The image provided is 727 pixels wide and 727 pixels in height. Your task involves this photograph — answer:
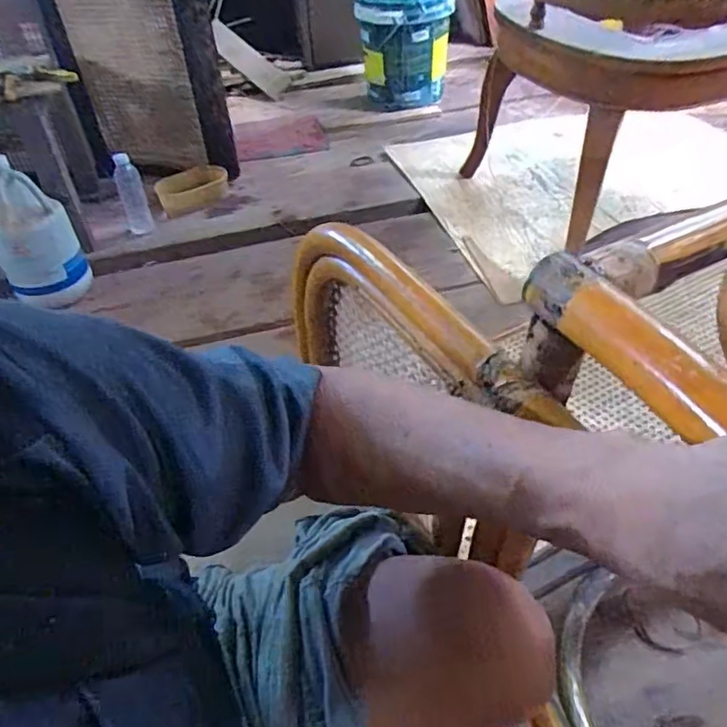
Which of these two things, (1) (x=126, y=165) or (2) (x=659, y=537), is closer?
(2) (x=659, y=537)

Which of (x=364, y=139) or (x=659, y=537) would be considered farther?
(x=364, y=139)

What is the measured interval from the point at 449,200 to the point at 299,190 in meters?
0.393

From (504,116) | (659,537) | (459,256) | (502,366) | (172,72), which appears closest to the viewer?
(659,537)

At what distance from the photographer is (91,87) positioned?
159.7 cm

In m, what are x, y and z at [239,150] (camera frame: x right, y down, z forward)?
(-0.384, -0.661, 1.844)

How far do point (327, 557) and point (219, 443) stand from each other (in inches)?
7.52

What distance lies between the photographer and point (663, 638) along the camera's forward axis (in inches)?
27.97

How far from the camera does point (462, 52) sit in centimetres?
252.9

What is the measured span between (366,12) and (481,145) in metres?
0.632

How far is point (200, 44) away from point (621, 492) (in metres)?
1.581

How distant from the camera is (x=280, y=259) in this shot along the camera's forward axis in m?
1.395

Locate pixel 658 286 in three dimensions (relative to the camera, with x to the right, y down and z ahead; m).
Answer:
(0.160, -0.042, 0.323)

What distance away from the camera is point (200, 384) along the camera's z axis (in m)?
0.285

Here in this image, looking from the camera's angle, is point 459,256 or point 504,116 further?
point 504,116

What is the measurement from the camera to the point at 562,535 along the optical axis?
241 mm

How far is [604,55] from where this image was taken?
3.546 ft

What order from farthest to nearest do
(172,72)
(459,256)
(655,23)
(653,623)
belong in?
(172,72) → (459,256) → (655,23) → (653,623)

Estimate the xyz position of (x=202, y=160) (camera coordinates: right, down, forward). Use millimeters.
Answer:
(-464, -583, 1708)

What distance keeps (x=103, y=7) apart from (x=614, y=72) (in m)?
1.216

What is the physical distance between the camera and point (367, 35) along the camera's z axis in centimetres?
186.6

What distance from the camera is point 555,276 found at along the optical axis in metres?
0.301

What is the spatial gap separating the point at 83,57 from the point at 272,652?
66.08 inches
